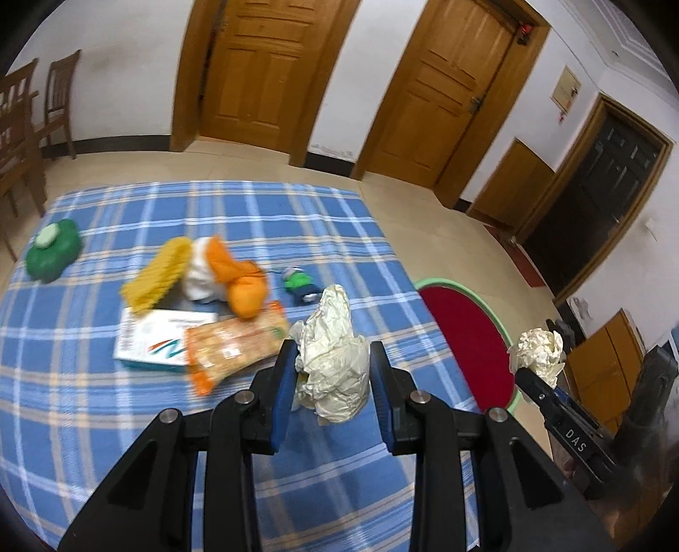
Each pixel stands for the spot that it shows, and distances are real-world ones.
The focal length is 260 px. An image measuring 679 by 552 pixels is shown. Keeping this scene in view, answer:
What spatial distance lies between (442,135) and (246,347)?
2.269 m

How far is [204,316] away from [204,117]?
2.052 meters

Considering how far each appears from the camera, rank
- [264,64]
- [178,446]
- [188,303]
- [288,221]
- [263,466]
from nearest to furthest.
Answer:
[178,446]
[263,466]
[188,303]
[288,221]
[264,64]

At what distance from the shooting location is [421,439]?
0.208 feet

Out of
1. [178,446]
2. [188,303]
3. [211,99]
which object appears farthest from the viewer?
[211,99]

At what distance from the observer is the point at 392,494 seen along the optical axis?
158 mm

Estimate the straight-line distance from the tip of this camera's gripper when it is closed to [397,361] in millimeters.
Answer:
141

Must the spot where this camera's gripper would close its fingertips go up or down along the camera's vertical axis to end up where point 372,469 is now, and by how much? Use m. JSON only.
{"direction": "down", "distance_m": 0.119}

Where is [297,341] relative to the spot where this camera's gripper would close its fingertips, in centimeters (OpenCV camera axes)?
(-1.8, -0.5, -0.7)

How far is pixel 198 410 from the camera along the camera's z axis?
0.163 metres

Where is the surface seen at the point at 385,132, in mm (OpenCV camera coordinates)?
(374, -1137, 1747)

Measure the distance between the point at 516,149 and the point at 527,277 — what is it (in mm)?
1107

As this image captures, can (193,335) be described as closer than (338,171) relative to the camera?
Yes

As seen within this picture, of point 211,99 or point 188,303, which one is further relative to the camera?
point 211,99

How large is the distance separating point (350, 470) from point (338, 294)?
0.484 ft

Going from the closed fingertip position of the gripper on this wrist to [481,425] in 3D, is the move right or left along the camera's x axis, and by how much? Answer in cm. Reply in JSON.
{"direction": "right", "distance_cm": 4.7}

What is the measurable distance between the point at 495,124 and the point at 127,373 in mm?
2313

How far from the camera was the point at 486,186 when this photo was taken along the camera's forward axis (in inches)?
75.25

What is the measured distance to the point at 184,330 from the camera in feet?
0.599

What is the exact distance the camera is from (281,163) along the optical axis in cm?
165.3

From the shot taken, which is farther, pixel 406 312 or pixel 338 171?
pixel 338 171

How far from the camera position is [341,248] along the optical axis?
13.37 inches

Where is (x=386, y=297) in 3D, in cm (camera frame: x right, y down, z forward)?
(5.9, 2.0, 30.5)

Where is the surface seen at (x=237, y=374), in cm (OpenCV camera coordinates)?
(-8.1, 7.7, 19.4)

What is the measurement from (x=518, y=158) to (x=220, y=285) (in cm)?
244.7

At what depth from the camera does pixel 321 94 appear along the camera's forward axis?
1.307 m

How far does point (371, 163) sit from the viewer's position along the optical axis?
6.372 ft
